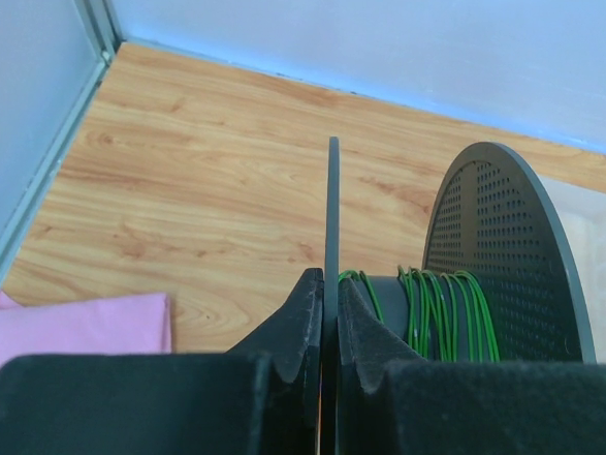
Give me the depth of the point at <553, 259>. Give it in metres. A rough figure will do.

0.12

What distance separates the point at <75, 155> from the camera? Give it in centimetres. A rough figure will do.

52

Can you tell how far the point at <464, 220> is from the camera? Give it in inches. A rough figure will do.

7

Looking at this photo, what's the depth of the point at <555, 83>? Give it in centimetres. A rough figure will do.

54

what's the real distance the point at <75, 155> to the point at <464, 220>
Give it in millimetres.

473

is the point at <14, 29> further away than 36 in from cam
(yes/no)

No

